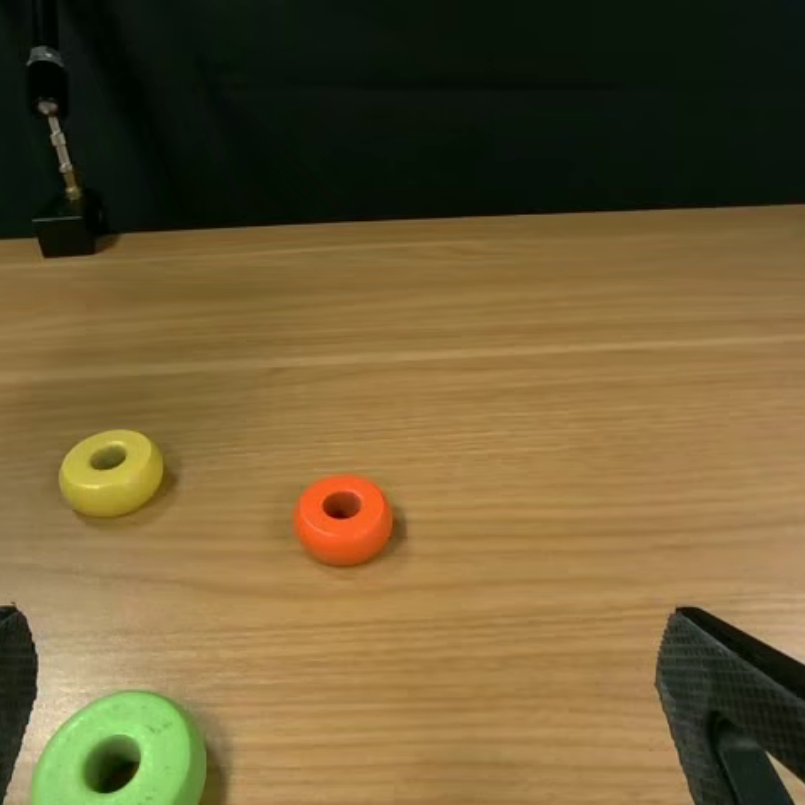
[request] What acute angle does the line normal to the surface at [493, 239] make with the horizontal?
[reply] 90°.
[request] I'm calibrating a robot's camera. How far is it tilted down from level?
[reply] 37°.
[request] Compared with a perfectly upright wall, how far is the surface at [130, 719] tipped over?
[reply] 88°.
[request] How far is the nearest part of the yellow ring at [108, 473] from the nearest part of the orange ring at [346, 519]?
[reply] 7 cm.
